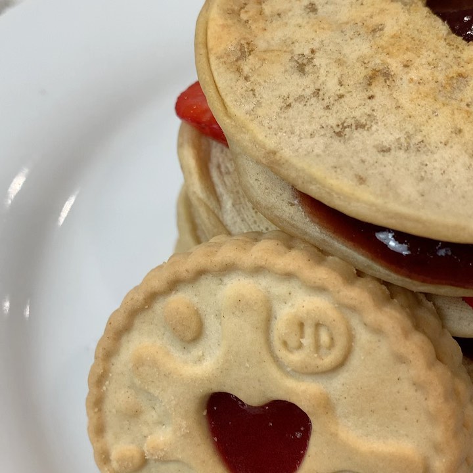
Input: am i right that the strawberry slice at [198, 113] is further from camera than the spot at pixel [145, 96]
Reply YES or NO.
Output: NO.
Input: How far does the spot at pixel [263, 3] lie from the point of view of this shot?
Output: 145 mm.
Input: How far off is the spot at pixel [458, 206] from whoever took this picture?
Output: 123 mm.
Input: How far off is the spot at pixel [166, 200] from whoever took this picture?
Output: 189 mm.
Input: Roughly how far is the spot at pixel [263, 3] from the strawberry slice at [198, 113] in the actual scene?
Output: 26 mm.
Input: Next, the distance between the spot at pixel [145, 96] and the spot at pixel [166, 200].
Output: 26 mm.
